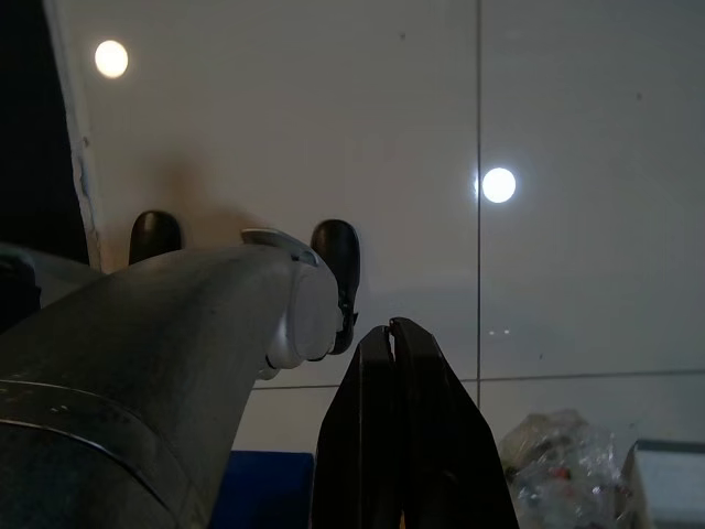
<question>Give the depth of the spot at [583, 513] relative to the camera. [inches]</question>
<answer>25.5</answer>
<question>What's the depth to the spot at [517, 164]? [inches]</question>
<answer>24.1</answer>
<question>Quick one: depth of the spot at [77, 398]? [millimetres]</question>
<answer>103</answer>
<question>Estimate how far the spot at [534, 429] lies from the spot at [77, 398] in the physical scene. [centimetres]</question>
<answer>69.7</answer>
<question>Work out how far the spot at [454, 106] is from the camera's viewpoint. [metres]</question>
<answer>0.607</answer>
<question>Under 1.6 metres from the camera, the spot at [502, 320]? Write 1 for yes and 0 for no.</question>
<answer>1</answer>
